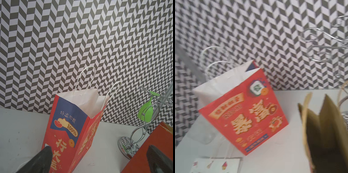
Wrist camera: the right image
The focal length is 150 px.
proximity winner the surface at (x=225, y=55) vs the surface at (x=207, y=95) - The surface at (x=207, y=95)
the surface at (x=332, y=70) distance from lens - 59.8 cm
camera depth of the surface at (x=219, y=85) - 54.3 cm
